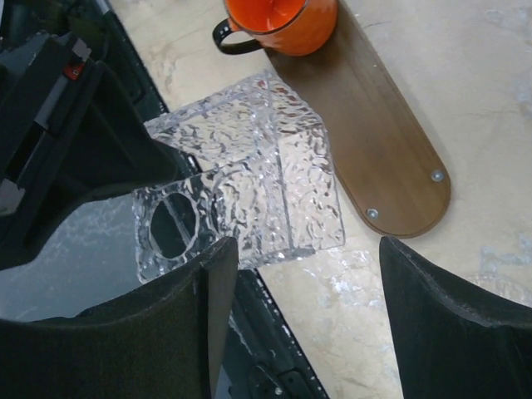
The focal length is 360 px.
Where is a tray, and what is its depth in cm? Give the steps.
Position in the image: (385, 158)
Endpoints: (317, 50), (427, 232)
Apparent size = sqrt((427 - 317)^2 + (232 - 50)^2) = 213 px
Real size: about 22.3 cm
Distance from the camera = focal length * real size / apparent size = 360 * 22.3 / 213 = 37.7 cm
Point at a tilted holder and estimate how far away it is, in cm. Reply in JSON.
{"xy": [243, 183], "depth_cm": 18.4}
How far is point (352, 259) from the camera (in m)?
0.425
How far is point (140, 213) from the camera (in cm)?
20.8
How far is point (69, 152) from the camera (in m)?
0.158
